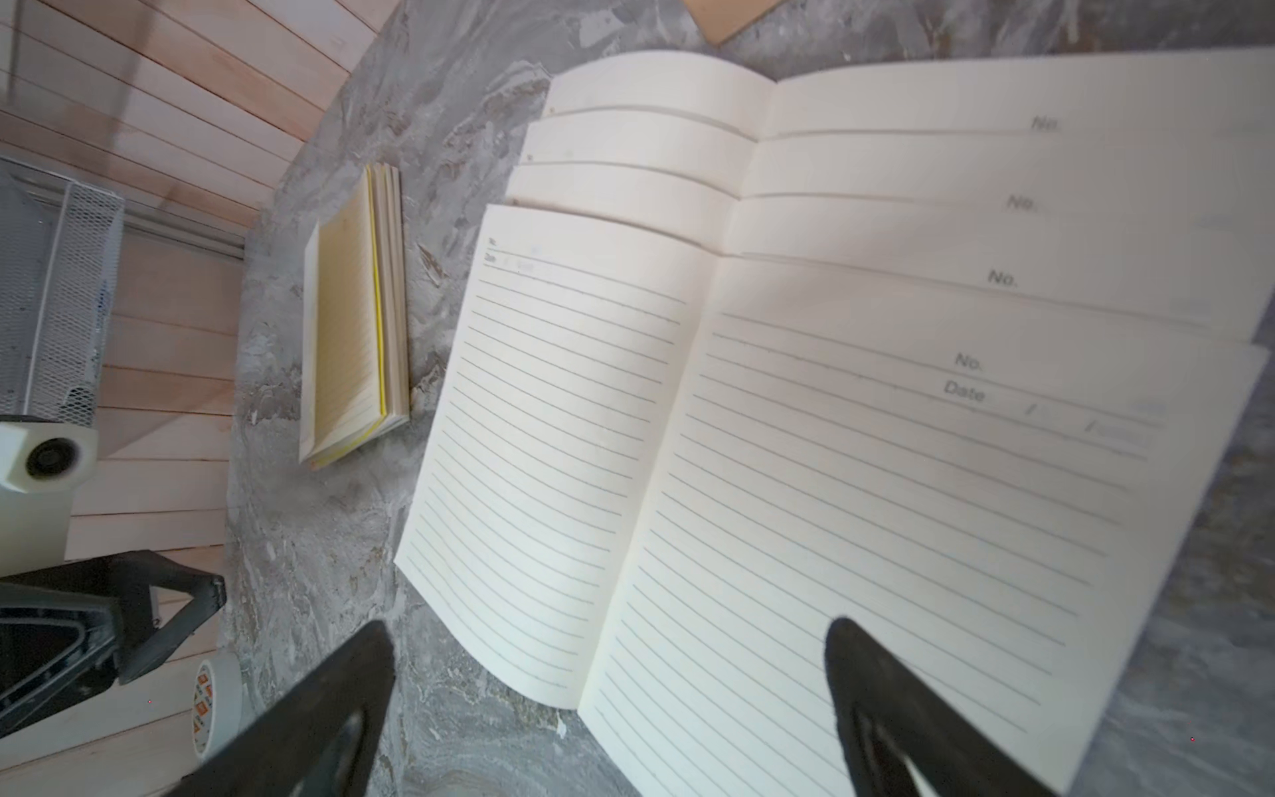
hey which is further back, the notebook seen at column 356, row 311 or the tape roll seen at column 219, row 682 the tape roll
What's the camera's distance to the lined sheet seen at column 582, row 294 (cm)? 22.1 centimetres
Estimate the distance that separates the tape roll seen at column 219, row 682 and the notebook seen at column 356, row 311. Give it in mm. 445 millimetres
